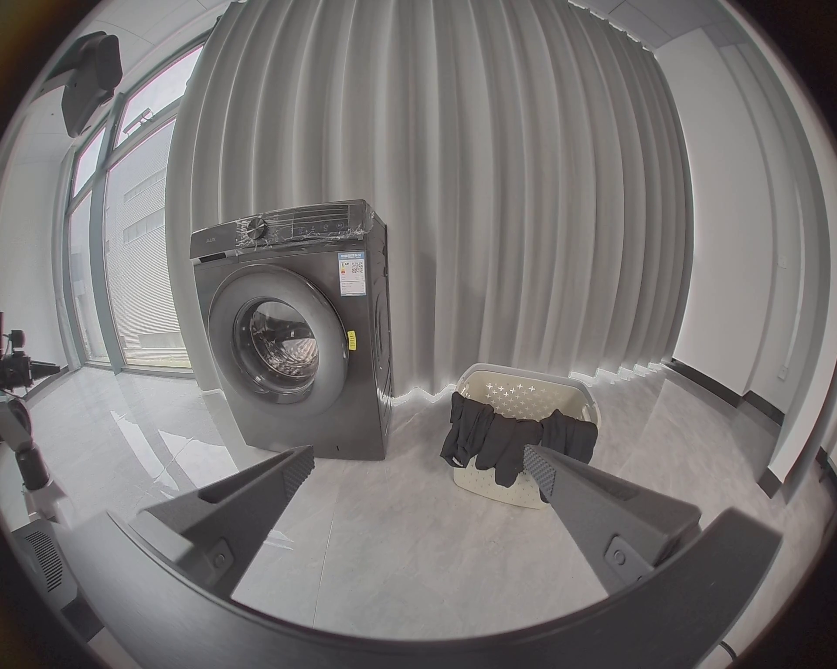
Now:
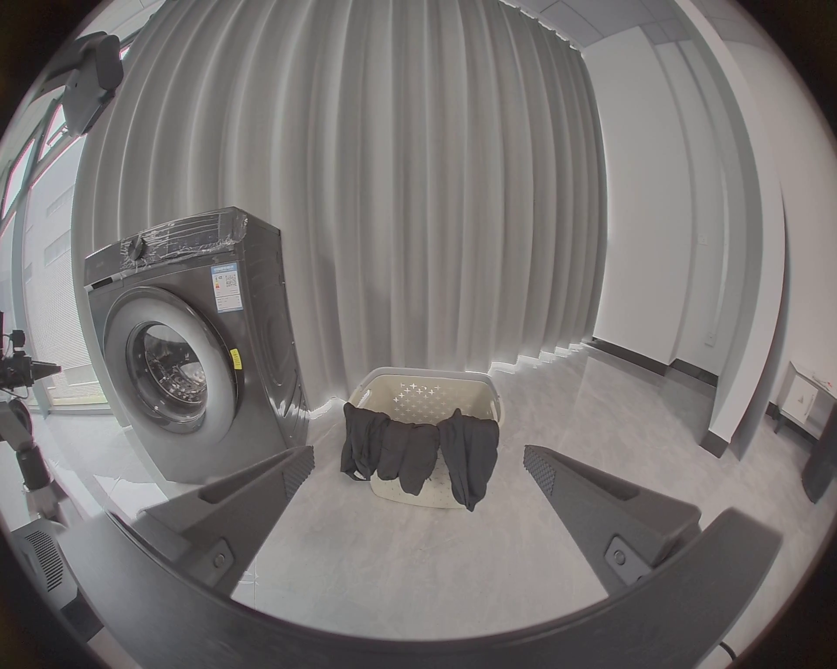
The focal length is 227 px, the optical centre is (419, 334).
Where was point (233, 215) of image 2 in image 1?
[362, 207]
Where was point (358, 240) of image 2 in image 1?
[457, 240]
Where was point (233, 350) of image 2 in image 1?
[350, 332]
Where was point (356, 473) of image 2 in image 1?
[454, 459]
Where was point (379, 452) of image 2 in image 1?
[482, 441]
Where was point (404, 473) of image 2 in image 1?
[502, 464]
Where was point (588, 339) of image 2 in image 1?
[668, 360]
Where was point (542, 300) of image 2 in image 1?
[628, 314]
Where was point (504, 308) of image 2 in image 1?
[590, 318]
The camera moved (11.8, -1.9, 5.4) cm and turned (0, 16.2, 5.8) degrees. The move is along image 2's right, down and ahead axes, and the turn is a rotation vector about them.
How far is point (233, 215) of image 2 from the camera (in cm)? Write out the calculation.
Same point in image 1: (362, 207)
Lens distortion: too large to triangulate
Depth ≈ 38.0 cm
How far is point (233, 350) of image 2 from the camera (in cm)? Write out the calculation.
Same point in image 1: (350, 332)
Lens distortion: too large to triangulate
Depth ≈ 46.1 cm
